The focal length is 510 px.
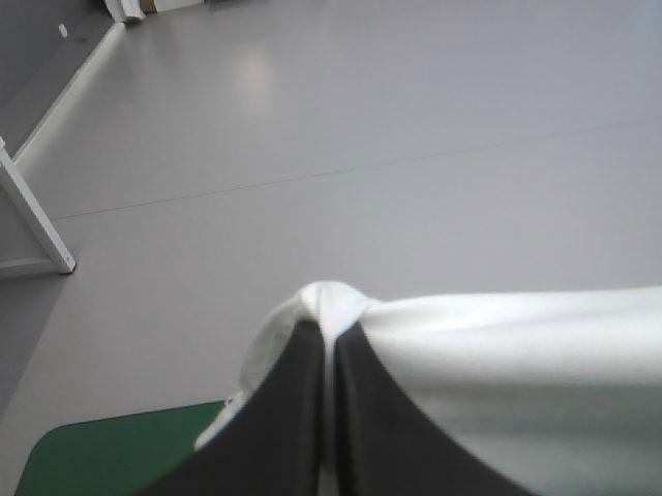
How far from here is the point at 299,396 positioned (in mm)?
84

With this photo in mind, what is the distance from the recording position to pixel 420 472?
0.06m

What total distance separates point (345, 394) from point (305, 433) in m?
0.01

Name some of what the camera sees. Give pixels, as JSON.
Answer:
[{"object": "teal-green cover", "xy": [103, 451]}]

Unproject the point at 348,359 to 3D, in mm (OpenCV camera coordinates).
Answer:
(4, 26, 96)

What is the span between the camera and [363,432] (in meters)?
0.07

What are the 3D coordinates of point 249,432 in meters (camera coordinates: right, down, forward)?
(-0.011, 0.030, 0.073)

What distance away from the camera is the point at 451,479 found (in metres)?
0.06

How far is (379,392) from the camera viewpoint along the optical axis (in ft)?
0.28

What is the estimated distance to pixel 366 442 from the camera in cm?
7.0

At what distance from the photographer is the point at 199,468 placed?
0.209 feet

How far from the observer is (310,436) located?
0.07m

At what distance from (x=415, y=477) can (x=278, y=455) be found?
18mm
